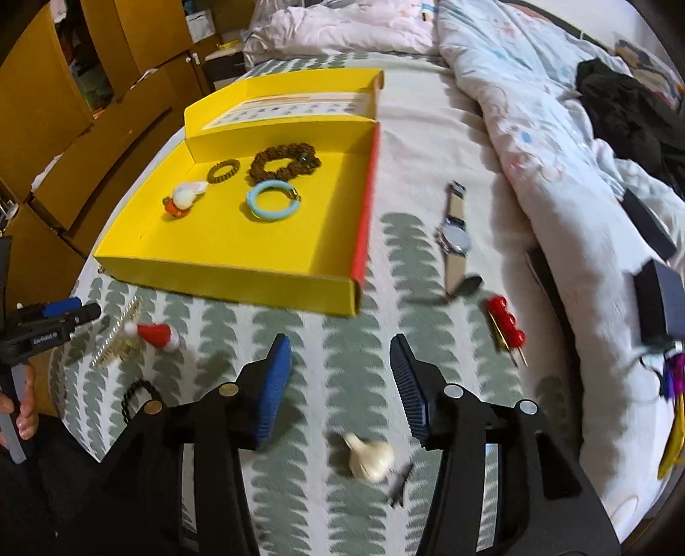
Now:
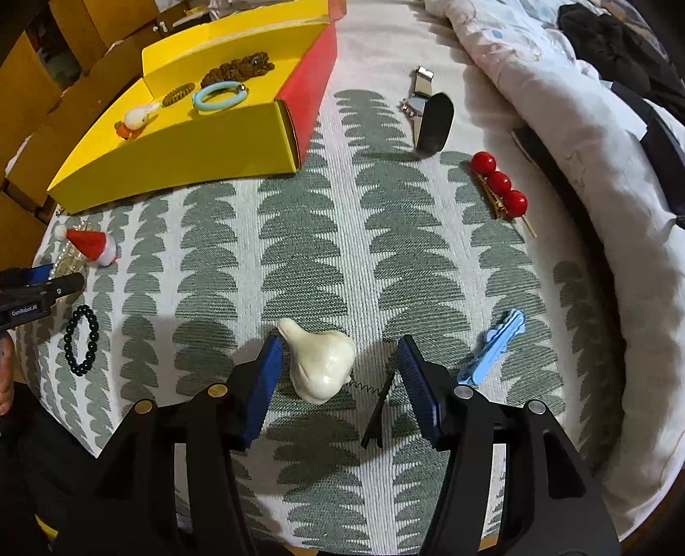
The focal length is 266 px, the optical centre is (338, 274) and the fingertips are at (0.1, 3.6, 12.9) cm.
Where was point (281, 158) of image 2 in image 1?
[344, 307]
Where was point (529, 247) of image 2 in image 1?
[520, 372]
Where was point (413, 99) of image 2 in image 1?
[448, 228]
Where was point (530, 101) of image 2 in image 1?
[547, 232]
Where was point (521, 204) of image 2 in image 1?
[520, 340]
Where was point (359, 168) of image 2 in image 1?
[402, 313]
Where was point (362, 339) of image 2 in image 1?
[396, 444]
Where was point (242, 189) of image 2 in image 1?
[308, 322]
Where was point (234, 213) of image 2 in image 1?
[303, 344]
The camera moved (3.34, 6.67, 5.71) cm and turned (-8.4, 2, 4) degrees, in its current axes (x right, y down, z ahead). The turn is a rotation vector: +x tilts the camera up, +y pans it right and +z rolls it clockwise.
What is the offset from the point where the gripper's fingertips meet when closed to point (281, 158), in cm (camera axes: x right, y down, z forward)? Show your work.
Same point in image 1: (344, 307)
Lens distortion: too large to triangulate
Depth ≈ 14.8 cm
Right of the camera ≈ -3.4 cm
Down from the camera ≈ -7.0 cm
From the fingertips = (right, down, depth) − fingertips = (-3.4, -7.0, 14.8) − (0.1, 3.6, 12.9) = (-3.5, -10.6, 1.9) cm
Between the fingers? no
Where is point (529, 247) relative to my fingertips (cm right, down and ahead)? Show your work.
Same point in image 1: (520, 372)
Lens distortion: too large to triangulate
Depth ≈ 14.6 cm
Right of the camera ≈ 13.0 cm
Down from the camera ≈ -1.8 cm
From the fingertips = (right, down, depth) − fingertips = (13.0, -1.8, 14.6) − (0.1, 3.6, 12.9) = (12.9, -5.4, 1.7) cm
Between the fingers? no
